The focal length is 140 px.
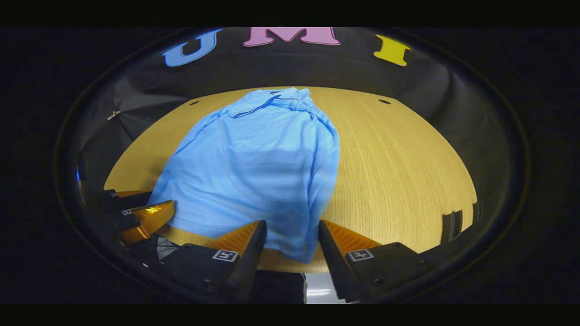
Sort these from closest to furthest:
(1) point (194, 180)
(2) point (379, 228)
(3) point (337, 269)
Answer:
(3) point (337, 269)
(2) point (379, 228)
(1) point (194, 180)

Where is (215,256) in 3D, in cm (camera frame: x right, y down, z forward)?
(-5.0, 6.2, 6.2)

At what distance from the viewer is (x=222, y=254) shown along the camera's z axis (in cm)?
6.7

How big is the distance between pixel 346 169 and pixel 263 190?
0.133 metres

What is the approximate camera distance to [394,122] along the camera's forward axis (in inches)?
12.24

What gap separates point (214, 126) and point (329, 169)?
296mm

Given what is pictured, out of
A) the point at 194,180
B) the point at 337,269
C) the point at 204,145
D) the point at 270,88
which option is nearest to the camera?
the point at 337,269

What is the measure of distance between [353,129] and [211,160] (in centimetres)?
30.8

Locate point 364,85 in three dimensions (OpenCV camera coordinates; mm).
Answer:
(376, -510, 451)

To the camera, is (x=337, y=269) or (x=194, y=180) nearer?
(x=337, y=269)

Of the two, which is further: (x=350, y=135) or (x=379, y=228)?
(x=350, y=135)

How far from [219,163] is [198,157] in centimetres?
6.2

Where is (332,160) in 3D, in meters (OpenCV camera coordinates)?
(0.069, -0.024, 0.216)

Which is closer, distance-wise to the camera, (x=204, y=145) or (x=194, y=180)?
(x=194, y=180)

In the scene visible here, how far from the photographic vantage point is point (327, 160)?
21.5cm

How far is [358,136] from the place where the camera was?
0.851ft

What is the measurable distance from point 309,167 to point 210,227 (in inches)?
7.06

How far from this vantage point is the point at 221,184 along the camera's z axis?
0.631ft

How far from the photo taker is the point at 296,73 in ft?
1.510

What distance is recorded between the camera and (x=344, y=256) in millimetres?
70

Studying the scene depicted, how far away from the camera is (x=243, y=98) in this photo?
405mm

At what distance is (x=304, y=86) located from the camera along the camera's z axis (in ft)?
1.769

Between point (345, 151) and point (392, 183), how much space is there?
11.1 cm
